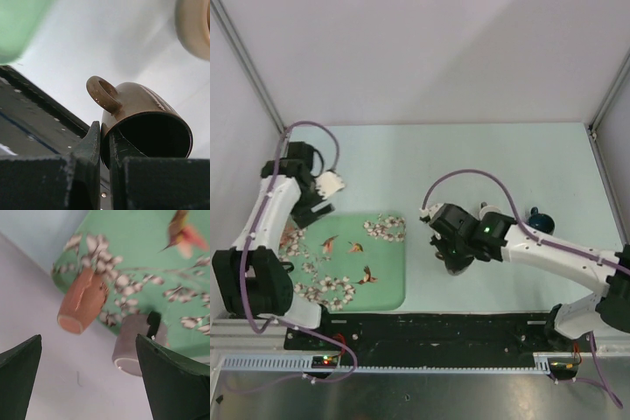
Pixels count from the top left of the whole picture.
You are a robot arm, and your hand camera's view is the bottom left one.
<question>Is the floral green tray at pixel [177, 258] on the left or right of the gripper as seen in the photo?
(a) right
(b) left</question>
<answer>a</answer>
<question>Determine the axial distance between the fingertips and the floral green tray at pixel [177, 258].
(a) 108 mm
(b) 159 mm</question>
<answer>a</answer>
